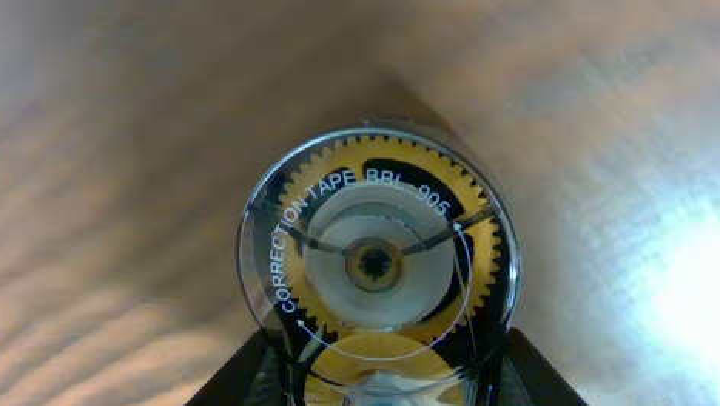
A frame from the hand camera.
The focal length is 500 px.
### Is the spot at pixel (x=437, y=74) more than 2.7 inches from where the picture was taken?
yes

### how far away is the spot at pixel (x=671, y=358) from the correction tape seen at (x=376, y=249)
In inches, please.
2.6 inches

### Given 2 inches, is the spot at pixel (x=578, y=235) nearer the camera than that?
no

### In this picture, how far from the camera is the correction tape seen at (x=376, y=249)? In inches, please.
3.4 inches

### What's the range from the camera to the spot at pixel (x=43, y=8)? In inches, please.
4.5 inches

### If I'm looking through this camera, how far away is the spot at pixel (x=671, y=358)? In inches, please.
3.9 inches

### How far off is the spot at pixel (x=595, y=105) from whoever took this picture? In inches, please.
3.6 inches

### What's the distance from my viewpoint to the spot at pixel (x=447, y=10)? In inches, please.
3.7 inches

